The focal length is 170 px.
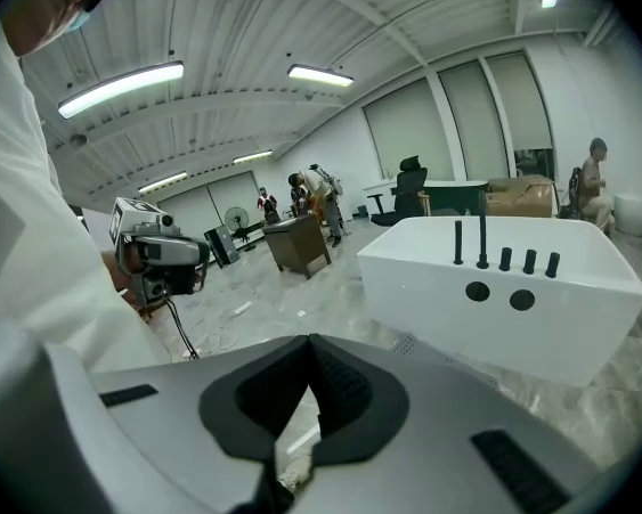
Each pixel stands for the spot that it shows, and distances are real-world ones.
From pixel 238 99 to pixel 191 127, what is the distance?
1068 millimetres

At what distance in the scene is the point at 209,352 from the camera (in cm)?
138.1

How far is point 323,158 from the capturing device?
14.895ft

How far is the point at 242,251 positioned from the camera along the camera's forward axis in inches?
203.53

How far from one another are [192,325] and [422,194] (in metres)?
3.29

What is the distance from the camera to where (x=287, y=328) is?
58.55 inches

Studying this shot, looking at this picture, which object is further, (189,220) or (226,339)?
(189,220)

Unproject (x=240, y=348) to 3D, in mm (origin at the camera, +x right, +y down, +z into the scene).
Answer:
(-728, 844, 1378)

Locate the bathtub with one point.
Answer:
[510,292]

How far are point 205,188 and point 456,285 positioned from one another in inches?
251.41

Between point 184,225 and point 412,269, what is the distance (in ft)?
20.05

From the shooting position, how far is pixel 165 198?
400.3cm

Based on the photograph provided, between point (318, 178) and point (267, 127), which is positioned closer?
point (318, 178)

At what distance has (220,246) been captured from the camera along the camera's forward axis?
4085 millimetres

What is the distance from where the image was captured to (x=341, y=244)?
3.11 meters

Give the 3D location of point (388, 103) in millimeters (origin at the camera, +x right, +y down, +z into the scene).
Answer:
(1469, -3186, 2766)

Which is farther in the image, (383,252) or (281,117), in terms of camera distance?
(281,117)

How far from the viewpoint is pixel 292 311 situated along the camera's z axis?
1705 mm
